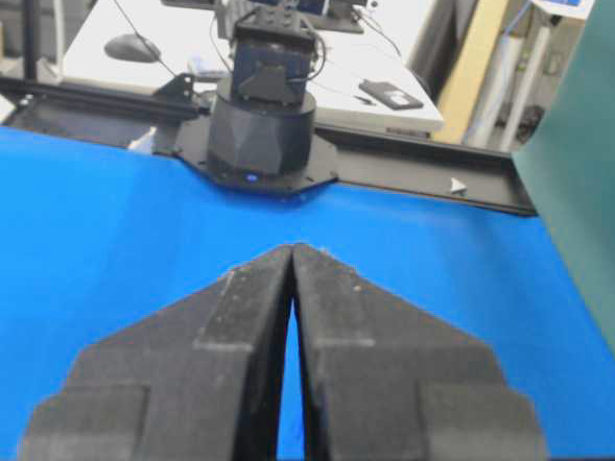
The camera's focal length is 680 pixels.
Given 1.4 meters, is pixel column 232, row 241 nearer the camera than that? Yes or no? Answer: yes
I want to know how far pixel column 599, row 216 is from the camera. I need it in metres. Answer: approx. 0.638 meters
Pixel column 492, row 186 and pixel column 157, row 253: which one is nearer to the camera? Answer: pixel column 157, row 253
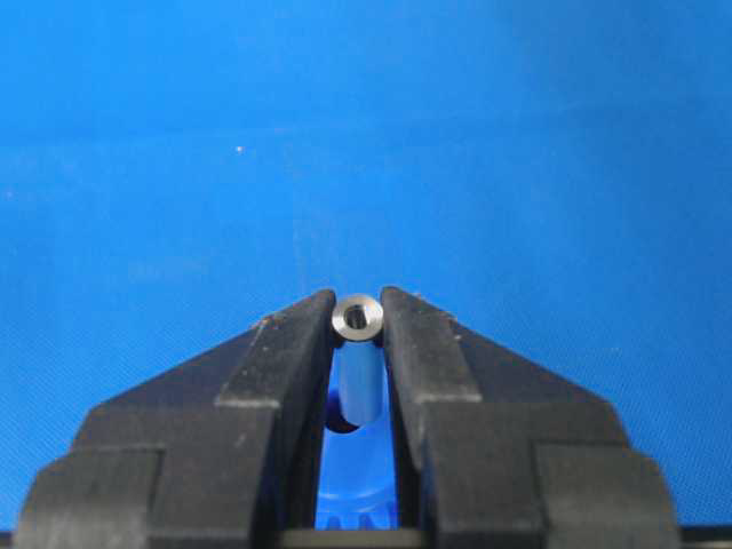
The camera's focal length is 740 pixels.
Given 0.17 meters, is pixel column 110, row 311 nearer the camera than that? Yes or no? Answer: no
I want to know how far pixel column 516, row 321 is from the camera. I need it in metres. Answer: approx. 0.263 meters
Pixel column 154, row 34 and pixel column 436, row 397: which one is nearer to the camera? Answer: pixel column 436, row 397
